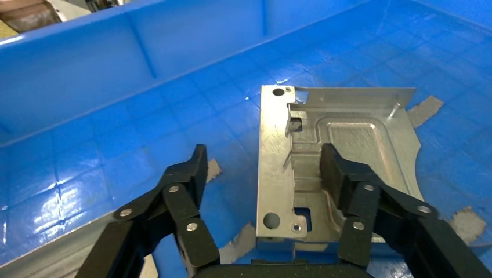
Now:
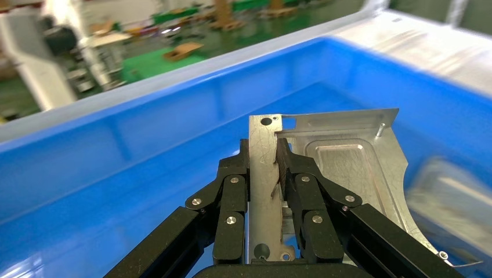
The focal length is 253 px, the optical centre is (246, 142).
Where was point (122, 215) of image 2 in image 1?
[149, 143]
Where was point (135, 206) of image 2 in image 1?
[163, 134]
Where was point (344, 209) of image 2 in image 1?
on the gripper
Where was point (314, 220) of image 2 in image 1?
on the gripper
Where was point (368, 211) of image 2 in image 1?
on the gripper
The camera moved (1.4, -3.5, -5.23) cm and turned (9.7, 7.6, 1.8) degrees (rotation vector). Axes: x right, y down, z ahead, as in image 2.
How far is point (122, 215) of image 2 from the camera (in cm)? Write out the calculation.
Match in image 1: (149, 143)
Lens distortion: small
With the camera's turn undone = (149, 143) rotated by (-9.7, -7.6, -1.8) degrees = (107, 192)
Parallax in y = 192 − 215 = -23 px
Pixels from centre = 192 − 142 = 50 px
Depth = (focal length × move down − pixels from centre × move ahead) / parallax = (253 × (-3.5) − 50 × (-5.23)) / (-23) = (-885.5 − (-261.5)) / (-23) = -624 / (-23) = 27.1 cm
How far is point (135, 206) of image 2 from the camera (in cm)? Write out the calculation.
Match in image 1: (163, 134)
Lens distortion: small
With the camera's turn undone = (163, 134) rotated by (-9.7, -7.6, -1.8) degrees = (123, 181)
Parallax in y = 181 − 206 = -25 px
Pixels from centre = 181 − 142 = 39 px
Depth = (focal length × move down − pixels from centre × move ahead) / parallax = (253 × (-3.5) − 39 × (-5.23)) / (-25) = (-885.5 − (-203.97)) / (-25) = -681.53 / (-25) = 27.3 cm
